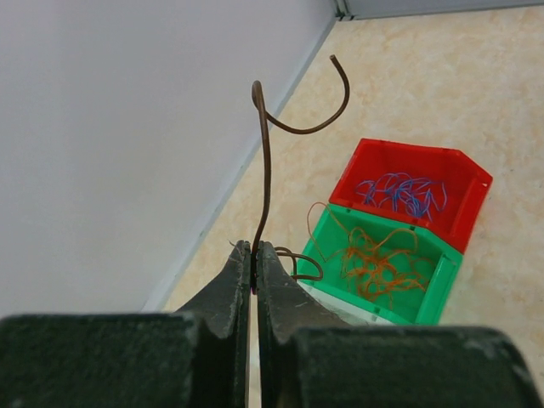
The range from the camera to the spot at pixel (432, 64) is 68.7 centimeters.
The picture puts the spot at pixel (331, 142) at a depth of 69.5 centimeters.
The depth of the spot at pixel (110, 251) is 59.7 centimeters.
